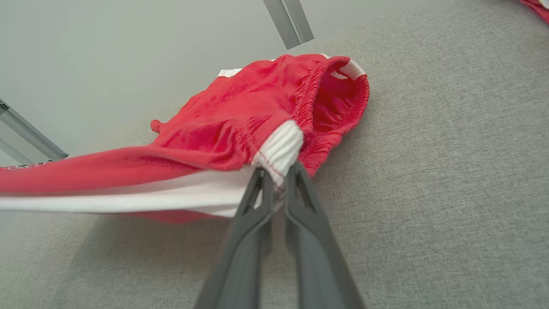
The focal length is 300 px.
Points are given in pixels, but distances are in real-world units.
Q: What distance separates the spot at pixel x=335, y=159 from the spot at pixel x=98, y=260?
A: About 9.7 inches
Q: What's the range from the camera to the spot at pixel x=115, y=223?
A: About 12.2 inches
Q: Who's farther from the camera here, the spot at pixel x=468, y=52 or the spot at pixel x=86, y=263?
A: The spot at pixel x=86, y=263
Q: What's the camera's distance to the spot at pixel x=335, y=159?
A: About 8.9 inches
Q: depth of the spot at pixel x=404, y=228
A: About 6.8 inches
Q: From this vantage point, how far off is the spot at pixel x=495, y=296?
A: About 5.4 inches
Q: How far is the spot at pixel x=98, y=260 from where the picture was taken?
A: About 11.2 inches
Q: Measure the spot at pixel x=115, y=223 to the spot at pixel x=468, y=52, straight line.
A: About 14.6 inches
